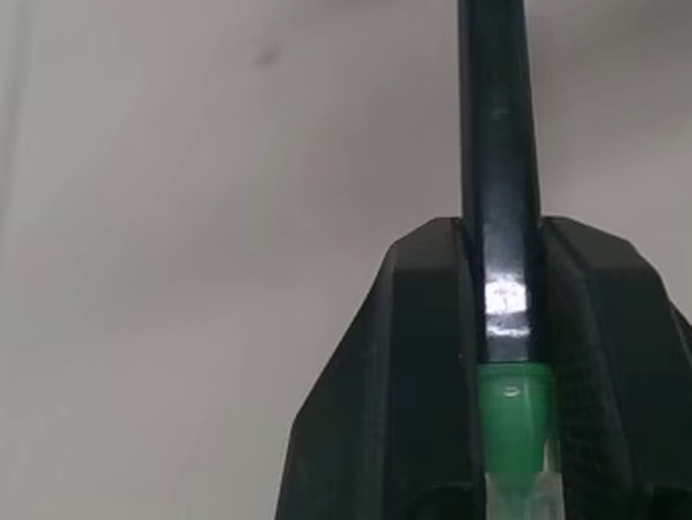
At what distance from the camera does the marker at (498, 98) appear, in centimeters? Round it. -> It's about 10 cm away.
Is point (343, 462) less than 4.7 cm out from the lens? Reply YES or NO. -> NO.
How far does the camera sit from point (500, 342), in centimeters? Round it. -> About 9 cm.
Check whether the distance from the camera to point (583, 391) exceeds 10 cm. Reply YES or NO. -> NO.
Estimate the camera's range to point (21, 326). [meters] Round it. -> The depth is 0.24 m.
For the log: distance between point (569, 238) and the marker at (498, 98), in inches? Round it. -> Straight line: 1 in.
